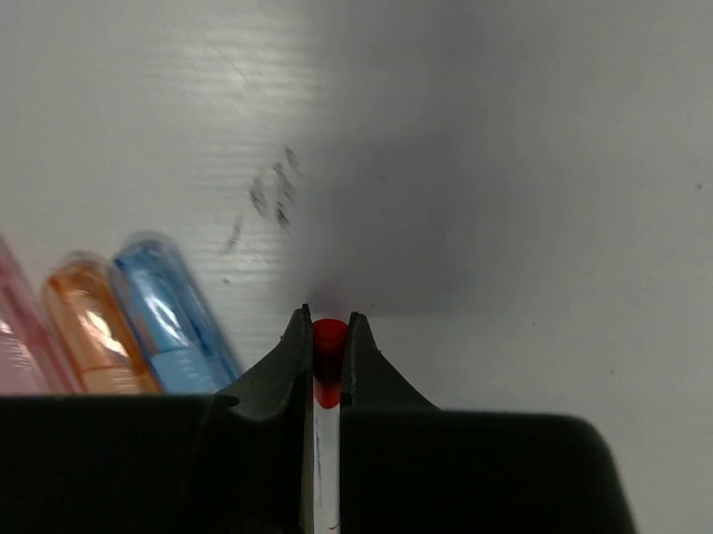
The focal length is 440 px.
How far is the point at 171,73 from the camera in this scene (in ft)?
0.400

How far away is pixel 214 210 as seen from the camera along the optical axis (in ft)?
0.461

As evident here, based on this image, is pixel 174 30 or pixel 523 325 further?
pixel 523 325

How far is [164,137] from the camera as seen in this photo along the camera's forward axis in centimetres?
13.0

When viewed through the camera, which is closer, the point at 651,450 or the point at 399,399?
the point at 399,399

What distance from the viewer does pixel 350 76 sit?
4.86 inches

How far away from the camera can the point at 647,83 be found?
0.413ft

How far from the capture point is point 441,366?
17.0cm

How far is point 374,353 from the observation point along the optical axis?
4.14 inches

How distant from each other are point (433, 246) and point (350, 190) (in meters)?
0.034

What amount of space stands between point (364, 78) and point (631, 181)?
0.299 feet

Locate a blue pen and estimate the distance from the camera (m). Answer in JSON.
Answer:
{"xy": [172, 310], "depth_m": 0.148}

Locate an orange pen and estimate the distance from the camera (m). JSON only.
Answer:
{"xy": [96, 334], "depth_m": 0.148}

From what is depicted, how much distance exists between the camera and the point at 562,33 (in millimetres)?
120

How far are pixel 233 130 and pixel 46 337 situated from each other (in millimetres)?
105

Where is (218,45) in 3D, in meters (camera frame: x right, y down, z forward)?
(-0.037, -0.062, 0.119)

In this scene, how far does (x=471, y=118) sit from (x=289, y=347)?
0.279 ft

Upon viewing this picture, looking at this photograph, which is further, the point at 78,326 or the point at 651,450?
the point at 651,450

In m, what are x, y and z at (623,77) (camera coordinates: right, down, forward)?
(0.078, -0.056, 0.125)
